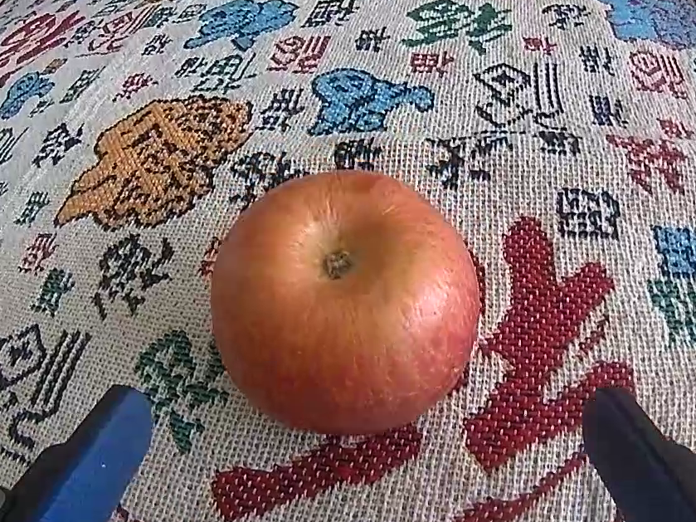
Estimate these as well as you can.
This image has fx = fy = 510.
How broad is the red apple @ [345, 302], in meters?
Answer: 0.062 meters
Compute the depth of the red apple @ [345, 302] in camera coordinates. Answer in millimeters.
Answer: 104 millimeters
